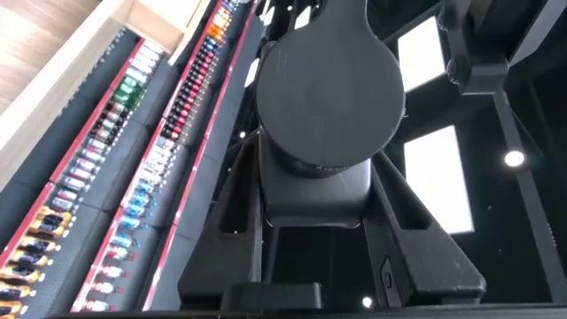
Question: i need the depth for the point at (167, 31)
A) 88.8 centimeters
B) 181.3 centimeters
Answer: A)

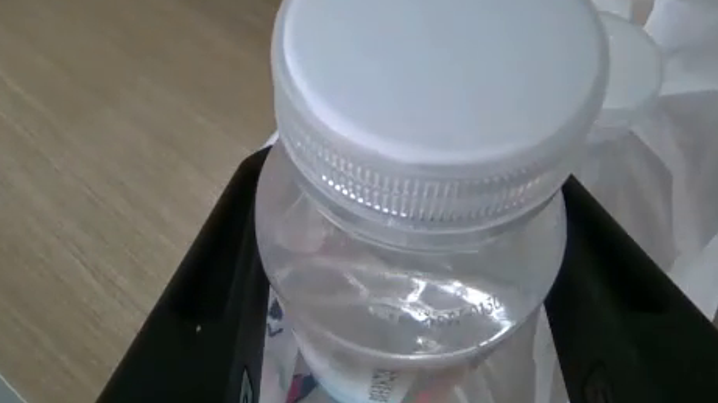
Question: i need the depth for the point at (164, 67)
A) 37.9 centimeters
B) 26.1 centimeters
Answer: A)

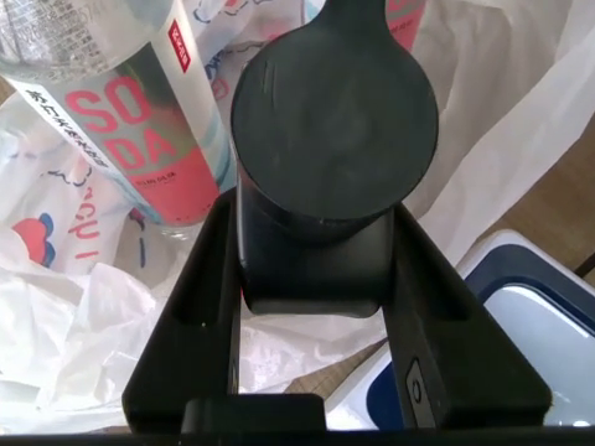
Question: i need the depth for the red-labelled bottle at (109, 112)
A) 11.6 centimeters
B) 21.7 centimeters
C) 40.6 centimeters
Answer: A)

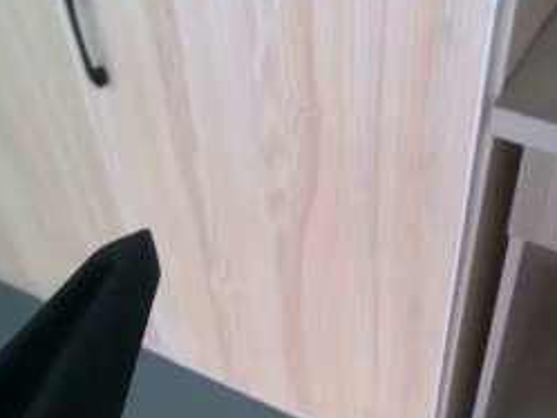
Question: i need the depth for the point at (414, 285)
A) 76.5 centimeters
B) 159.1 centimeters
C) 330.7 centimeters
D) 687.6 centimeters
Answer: A)

